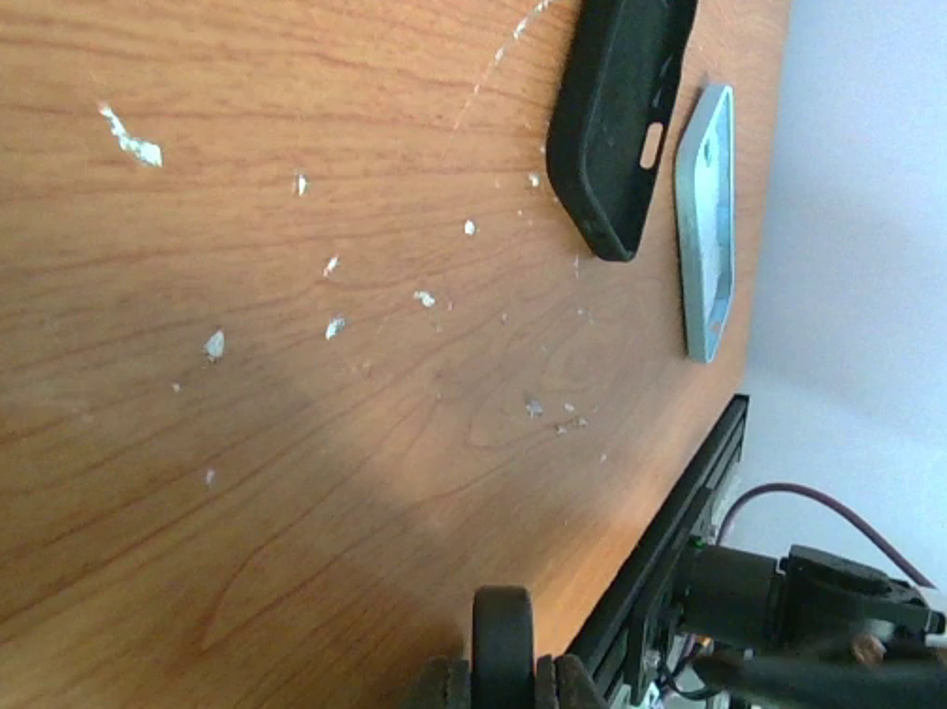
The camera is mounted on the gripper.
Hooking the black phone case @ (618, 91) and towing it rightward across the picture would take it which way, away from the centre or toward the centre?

away from the centre

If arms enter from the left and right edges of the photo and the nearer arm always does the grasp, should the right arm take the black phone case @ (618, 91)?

yes

